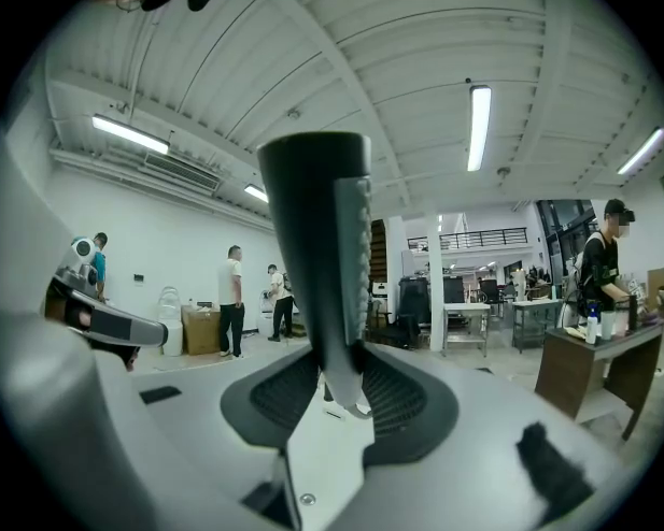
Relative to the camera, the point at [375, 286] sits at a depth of 409.3 cm.
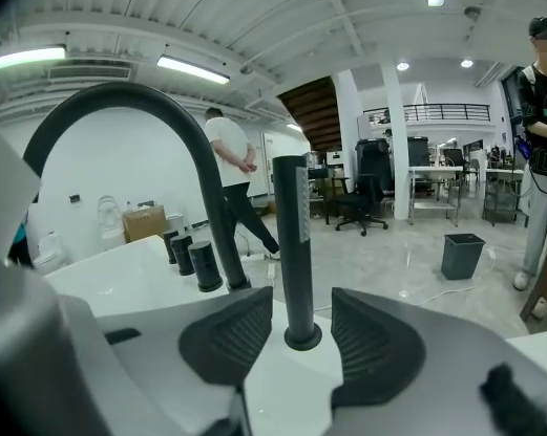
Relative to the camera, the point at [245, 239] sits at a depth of 224.9 cm.
